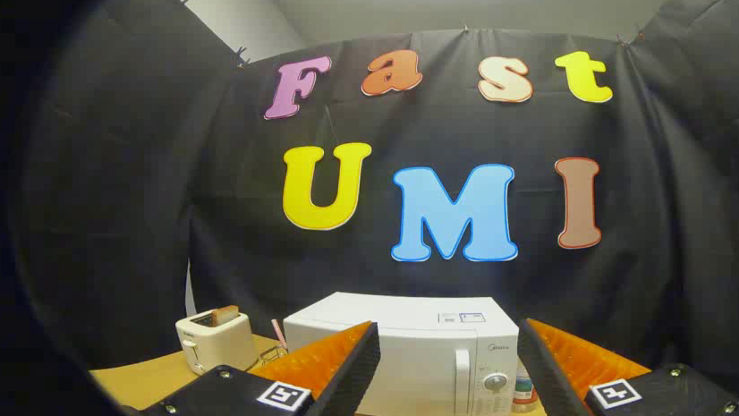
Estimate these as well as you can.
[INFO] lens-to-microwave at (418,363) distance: 15.7 in
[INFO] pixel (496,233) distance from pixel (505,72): 25.5 in
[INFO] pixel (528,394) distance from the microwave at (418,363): 9.0 in
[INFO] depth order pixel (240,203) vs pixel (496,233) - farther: pixel (240,203)
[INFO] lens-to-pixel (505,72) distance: 33.0 in
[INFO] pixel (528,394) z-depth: 14.5 in
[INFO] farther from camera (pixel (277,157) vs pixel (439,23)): pixel (439,23)
